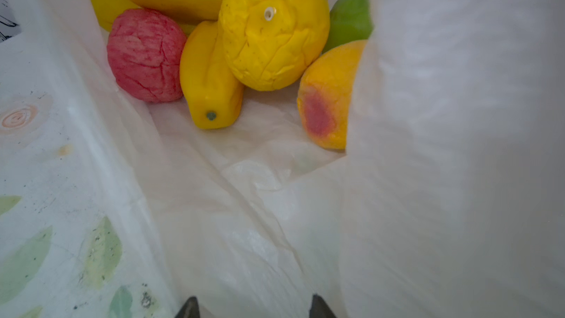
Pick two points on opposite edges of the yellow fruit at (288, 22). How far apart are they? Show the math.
Physical size ≈ 6.7 cm
Edge pixels: (222, 34), (329, 15)
Size in the image = √((329 − 222)² + (34 − 15)²) = 109 px
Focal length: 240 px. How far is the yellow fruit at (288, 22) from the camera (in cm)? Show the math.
Distance = focal length × physical size ÷ size in the image = 240 × 6.7 ÷ 109 = 14.8 cm
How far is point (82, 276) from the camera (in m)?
0.14
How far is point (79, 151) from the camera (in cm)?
19.8
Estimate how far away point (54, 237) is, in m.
0.16
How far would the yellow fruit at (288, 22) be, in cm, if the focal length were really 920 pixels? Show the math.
Distance = focal length × physical size ÷ size in the image = 920 × 6.7 ÷ 109 = 56.6 cm
